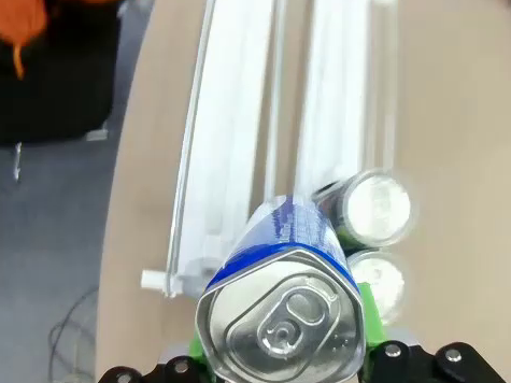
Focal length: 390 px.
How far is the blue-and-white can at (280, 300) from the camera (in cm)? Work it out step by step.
True size ≈ 5.0 cm
Edges: (198, 334), (350, 273)
Size in pixels = √((350 − 198)² + (334 − 273)²) = 164 px
Depth = focal length × true size ÷ size in pixels = 390 × 5.0 ÷ 164 = 11.9 cm
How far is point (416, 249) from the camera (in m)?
0.429
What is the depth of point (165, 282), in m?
0.379
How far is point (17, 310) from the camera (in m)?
1.166
